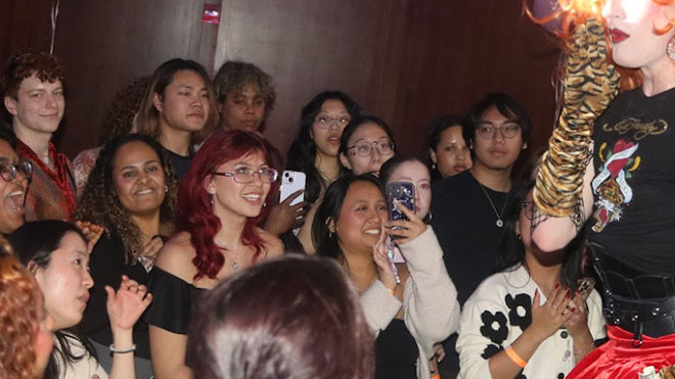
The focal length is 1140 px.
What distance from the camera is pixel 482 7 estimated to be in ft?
24.2

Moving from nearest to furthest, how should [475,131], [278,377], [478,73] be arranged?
1. [278,377]
2. [475,131]
3. [478,73]

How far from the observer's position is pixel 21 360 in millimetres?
1904

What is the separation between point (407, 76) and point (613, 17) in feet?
16.8

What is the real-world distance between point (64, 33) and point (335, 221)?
149 inches

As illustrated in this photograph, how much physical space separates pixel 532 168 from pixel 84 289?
92.3 inches

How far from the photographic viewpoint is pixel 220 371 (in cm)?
157

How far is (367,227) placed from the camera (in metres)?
3.75

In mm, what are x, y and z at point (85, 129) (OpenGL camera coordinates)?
(-1572, 378, -7127)

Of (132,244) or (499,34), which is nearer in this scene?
(132,244)

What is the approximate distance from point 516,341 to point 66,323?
131 centimetres

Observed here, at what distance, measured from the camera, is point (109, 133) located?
534cm

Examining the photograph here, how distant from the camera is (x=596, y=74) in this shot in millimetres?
2165

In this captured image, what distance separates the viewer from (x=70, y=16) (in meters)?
7.04

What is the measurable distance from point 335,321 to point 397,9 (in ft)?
19.2

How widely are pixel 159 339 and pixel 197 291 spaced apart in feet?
0.58

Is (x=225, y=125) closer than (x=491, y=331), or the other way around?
(x=491, y=331)

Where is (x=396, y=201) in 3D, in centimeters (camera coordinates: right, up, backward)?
(19, -4, -371)

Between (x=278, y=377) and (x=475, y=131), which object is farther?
(x=475, y=131)

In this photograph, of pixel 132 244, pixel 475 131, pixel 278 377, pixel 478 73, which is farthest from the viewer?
pixel 478 73

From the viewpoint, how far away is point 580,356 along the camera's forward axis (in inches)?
137

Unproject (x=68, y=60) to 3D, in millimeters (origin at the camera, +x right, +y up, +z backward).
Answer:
(-1668, 799, -7054)

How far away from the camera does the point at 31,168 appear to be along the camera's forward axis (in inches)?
161
